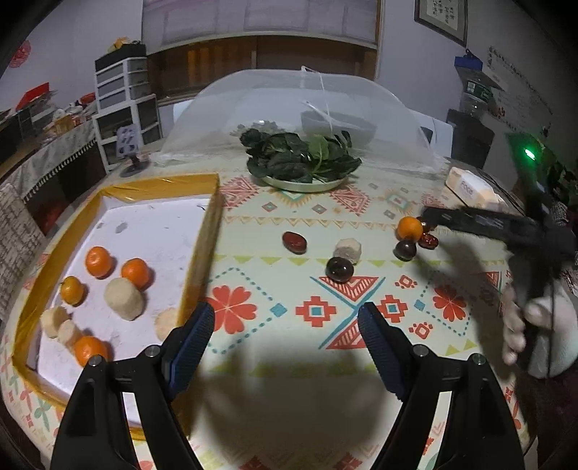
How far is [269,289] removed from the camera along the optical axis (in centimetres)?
21.3

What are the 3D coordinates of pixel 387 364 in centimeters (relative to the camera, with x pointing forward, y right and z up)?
(7.2, 4.0, -4.7)

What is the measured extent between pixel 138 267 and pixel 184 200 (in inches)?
6.17

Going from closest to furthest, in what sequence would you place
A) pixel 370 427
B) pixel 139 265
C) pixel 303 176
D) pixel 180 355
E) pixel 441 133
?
1. pixel 180 355
2. pixel 370 427
3. pixel 139 265
4. pixel 303 176
5. pixel 441 133

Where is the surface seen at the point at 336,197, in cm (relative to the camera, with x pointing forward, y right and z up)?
(34.2, 7.8, 7.5)

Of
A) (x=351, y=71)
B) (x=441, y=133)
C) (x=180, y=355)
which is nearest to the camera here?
(x=180, y=355)

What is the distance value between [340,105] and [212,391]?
612 millimetres

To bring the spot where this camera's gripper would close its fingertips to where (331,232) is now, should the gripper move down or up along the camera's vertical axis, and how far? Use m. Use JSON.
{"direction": "up", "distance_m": 0.051}

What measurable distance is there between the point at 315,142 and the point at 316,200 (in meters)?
0.10

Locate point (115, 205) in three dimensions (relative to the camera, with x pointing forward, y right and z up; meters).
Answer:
(0.295, -0.296, 0.068)

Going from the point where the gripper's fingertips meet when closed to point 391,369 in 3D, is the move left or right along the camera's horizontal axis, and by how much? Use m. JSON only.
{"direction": "right", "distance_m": 0.040}

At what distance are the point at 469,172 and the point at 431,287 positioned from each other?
15.01 inches

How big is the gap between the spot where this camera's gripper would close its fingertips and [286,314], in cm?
7.0

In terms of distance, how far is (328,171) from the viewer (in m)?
0.34

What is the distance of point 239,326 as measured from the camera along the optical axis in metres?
0.18

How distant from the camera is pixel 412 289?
21.8cm

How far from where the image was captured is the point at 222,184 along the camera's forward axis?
35.7 centimetres

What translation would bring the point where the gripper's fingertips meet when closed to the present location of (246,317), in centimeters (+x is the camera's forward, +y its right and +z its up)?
(5.9, -3.6, -3.0)

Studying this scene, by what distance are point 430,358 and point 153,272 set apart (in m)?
0.25

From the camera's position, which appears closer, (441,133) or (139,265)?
(139,265)

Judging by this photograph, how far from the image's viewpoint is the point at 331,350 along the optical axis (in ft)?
0.56

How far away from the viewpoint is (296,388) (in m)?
0.15

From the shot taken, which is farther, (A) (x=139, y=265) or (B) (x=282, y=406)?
(A) (x=139, y=265)

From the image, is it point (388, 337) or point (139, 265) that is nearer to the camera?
point (388, 337)

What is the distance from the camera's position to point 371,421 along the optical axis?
0.12 meters

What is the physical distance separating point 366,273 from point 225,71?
1607 mm

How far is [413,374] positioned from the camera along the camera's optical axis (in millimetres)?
61
